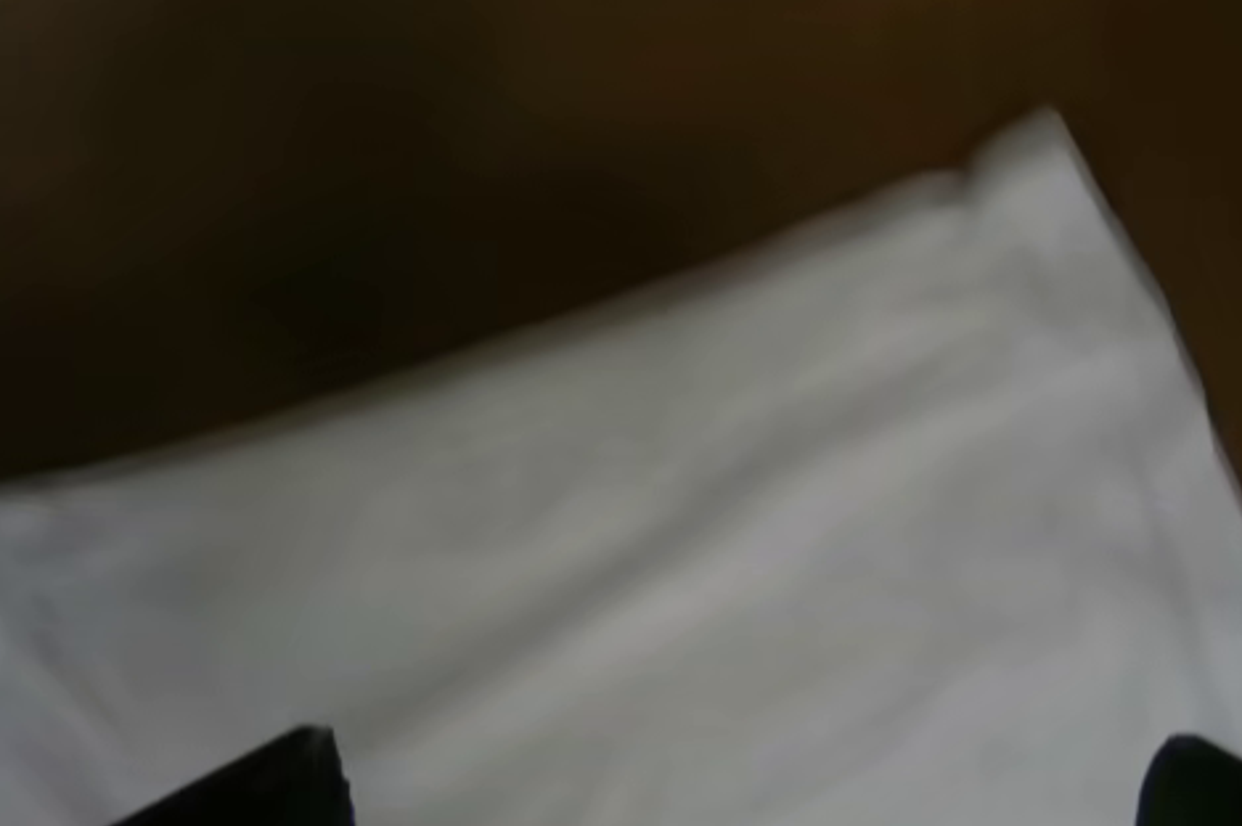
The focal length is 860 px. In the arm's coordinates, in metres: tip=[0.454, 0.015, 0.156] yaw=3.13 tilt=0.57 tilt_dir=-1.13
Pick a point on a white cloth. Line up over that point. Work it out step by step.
White cloth: pixel (756, 594)
Going straight down, the gripper lands at: (897, 622)
Offset right in the picture ≈ -0.042 m
Offset up in the picture ≈ 0.007 m
Picture right, in the arm's axes = (cos(yaw), sin(yaw)) = (cos(3.13), sin(3.13)) = (-1.000, 0.012)
Picture up, in the arm's axes = (-sin(yaw), cos(yaw)) = (-0.012, -1.000)
Move = offset right * picture right + offset up * picture up = -0.042 * (-1.000, 0.012) + 0.007 * (-0.012, -1.000) = (0.042, -0.008) m
Target = tip + move = (0.454, 0.015) + (0.042, -0.008) = (0.496, 0.007) m
Length of the move = sqrt(0.042^2 + (-0.008)^2) = 0.043 m
Lined up before moving (within 0.02 m)? 0.043 >= 0.02, so no
